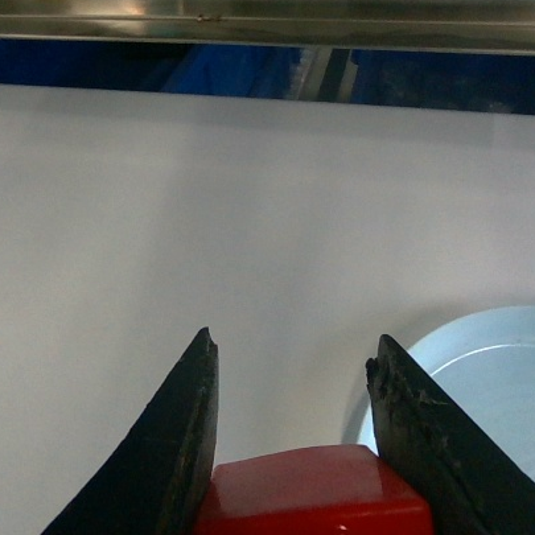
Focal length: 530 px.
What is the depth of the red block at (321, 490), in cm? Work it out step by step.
Actual span ~ 3.2 cm
Edge pixels: (209, 490), (414, 490)
Span in the image = 414 - 209 = 205 px
Distance from the camera = focal length * actual span / span in the image = 530 * 3.2 / 205 = 8.3 cm
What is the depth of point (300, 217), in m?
0.354
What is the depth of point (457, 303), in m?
0.300
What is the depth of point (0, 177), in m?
0.421
